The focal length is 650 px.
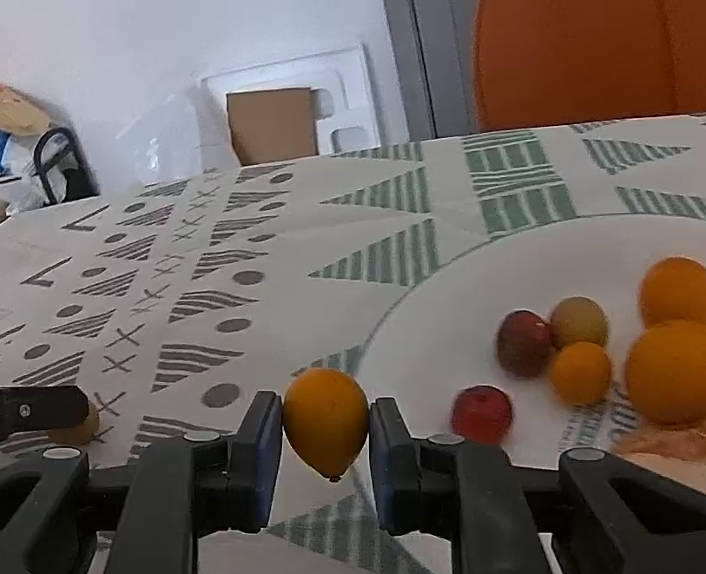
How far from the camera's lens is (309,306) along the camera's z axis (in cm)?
33.9

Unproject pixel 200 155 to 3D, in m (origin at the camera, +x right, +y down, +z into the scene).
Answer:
(-0.386, -0.330, 1.587)

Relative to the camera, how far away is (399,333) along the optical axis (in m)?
0.256

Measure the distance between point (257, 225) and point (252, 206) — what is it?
4.0cm

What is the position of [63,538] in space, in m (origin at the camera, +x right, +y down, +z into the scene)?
(-0.037, 0.033, 0.074)

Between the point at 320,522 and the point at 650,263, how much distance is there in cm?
17.7

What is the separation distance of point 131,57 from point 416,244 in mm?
1590

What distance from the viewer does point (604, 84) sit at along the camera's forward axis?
64.5 cm

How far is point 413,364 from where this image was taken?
0.816 feet

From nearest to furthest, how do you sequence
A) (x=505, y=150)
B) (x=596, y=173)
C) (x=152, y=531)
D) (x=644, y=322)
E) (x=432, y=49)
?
(x=152, y=531)
(x=644, y=322)
(x=596, y=173)
(x=505, y=150)
(x=432, y=49)

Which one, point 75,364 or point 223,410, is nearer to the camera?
point 223,410

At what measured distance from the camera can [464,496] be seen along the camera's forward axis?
0.082 m

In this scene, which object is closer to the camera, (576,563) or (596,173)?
(576,563)

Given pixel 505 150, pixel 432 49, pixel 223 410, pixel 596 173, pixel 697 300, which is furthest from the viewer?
pixel 432 49

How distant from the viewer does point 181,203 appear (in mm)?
497

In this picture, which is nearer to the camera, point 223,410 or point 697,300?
point 697,300

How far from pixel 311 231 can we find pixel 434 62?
1.327 meters

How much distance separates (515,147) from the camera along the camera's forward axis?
452mm

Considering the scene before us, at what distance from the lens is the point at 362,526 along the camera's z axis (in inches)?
8.76

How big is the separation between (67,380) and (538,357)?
0.240 metres

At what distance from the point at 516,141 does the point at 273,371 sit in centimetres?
26.6

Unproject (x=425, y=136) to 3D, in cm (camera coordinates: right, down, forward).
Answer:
(19.5, -40.2, 170.8)

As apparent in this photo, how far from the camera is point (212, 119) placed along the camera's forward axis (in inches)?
65.40
